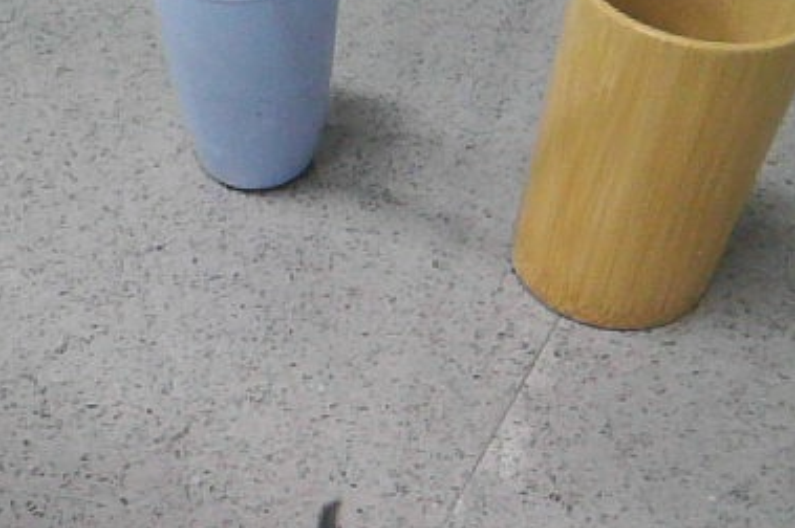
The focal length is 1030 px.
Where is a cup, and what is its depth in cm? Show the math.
Pixel: (246, 53)
Endpoints: (164, 40), (334, 40)
Size in the image = 334 - 164 = 170 px
Real size ≈ 6.9 cm
Distance from the camera = focal length * real size / size in the image = 1030 * 6.9 / 170 = 41.8 cm
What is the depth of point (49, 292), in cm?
43.3
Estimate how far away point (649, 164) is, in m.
0.351
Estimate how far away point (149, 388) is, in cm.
39.8
